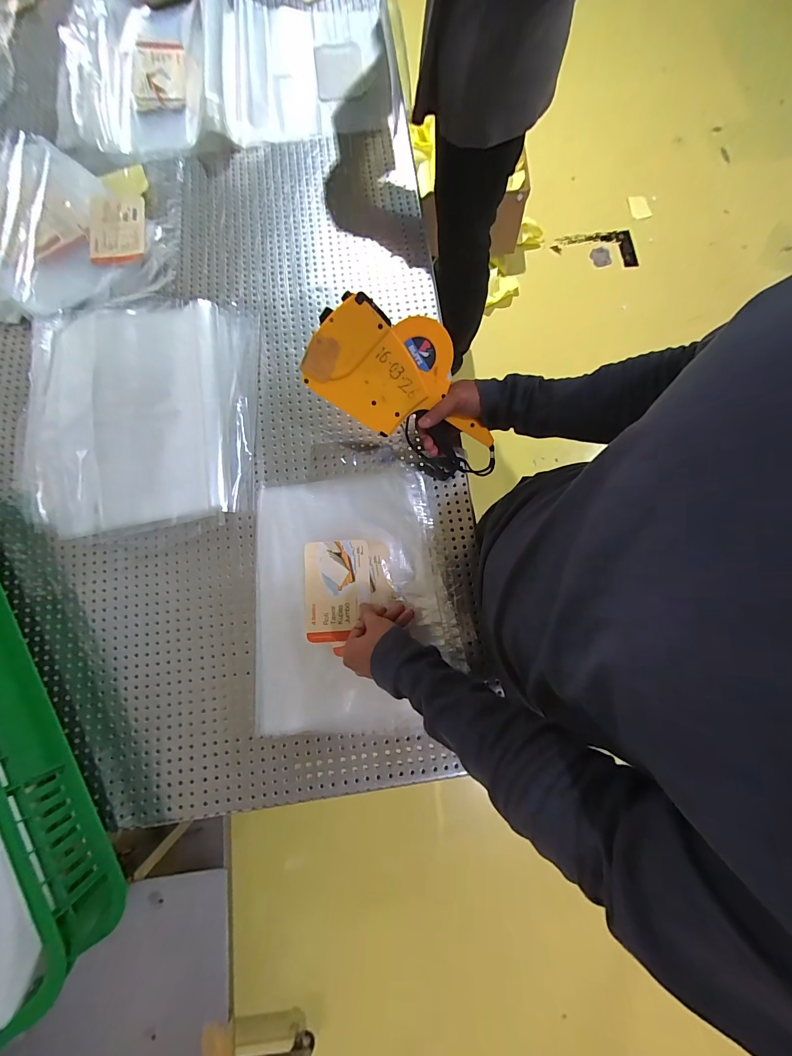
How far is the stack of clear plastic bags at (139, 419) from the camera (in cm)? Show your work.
Endpoints: (24, 420), (255, 420)
True size ≈ 32.3 cm
Size in the image = 255 - 24 = 231 px
Focal length ≈ 370 px
Depth = focal length · true size / size in the image = 370 · 32.3 / 231 = 51.7 cm
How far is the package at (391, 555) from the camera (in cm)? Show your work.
Endpoints: (397, 460), (397, 736)
True size ≈ 37.0 cm
Size in the image = 736 - 460 = 276 px
Depth = focal length · true size / size in the image = 370 · 37.0 / 276 = 49.6 cm
